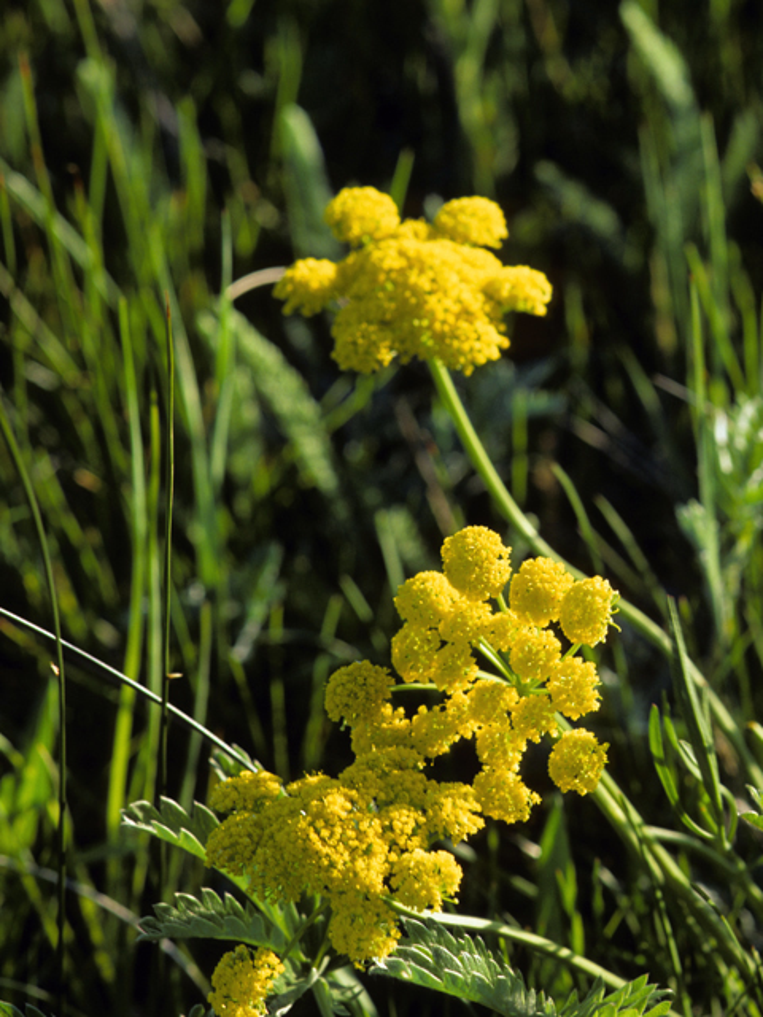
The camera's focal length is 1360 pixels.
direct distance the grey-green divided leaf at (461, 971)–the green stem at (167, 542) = 97 millimeters
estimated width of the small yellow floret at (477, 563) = 14 millimeters
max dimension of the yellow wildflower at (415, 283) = 58 millimeters
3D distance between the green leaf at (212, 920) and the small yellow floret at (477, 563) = 85 millimeters
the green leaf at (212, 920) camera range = 257 millimeters
